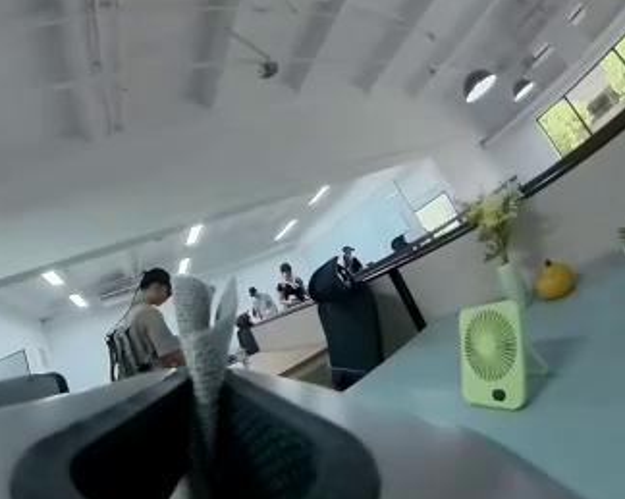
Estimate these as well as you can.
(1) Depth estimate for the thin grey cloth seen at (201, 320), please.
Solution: 0.099 m
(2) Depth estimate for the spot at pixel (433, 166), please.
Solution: 5.140 m
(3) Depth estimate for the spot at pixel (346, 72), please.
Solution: 4.054 m
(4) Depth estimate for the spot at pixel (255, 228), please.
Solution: 5.638 m
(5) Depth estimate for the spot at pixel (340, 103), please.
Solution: 4.181 m
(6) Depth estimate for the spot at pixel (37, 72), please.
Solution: 1.337 m
